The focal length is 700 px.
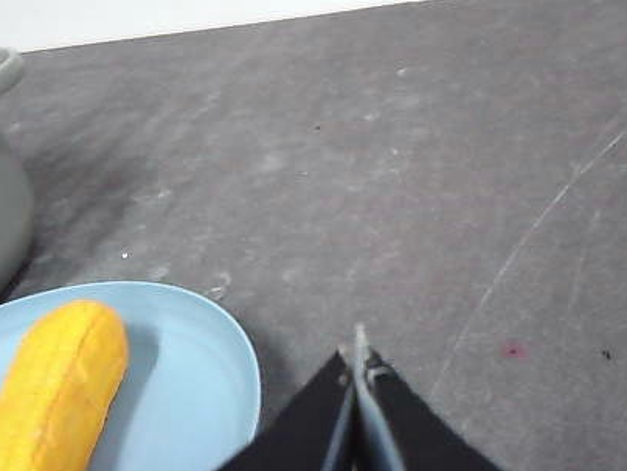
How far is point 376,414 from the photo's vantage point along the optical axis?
10.0 cm

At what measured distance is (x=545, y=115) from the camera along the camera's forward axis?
1.502ft

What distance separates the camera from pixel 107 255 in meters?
0.425

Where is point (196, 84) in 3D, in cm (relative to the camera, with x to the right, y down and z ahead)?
(-10.6, -13.7, 64.5)

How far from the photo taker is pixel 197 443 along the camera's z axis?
281 millimetres

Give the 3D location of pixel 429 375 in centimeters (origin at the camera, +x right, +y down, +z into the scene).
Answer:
(4.8, 5.9, 29.0)

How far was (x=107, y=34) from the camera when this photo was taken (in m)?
0.823

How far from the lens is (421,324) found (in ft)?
1.040

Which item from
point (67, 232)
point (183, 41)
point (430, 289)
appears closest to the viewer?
point (430, 289)

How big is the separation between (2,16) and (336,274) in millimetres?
658

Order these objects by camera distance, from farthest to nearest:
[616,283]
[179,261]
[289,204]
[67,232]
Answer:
[67,232] → [289,204] → [179,261] → [616,283]

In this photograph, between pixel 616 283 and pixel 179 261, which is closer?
pixel 616 283

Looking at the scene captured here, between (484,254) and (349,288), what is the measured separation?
0.071 meters

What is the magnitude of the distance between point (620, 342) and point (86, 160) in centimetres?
41.5

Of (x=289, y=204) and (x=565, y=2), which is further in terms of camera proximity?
(x=565, y=2)

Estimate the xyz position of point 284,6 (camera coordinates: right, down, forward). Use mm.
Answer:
(-31, -247, 759)

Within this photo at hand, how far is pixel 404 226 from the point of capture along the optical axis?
1.265ft

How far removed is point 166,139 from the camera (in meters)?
0.555

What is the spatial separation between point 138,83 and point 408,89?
27.9cm

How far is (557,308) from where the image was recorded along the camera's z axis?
0.306 metres

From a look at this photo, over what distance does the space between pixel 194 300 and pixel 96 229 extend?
0.155 meters

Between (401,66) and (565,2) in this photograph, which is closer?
(401,66)

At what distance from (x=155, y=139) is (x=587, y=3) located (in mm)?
396
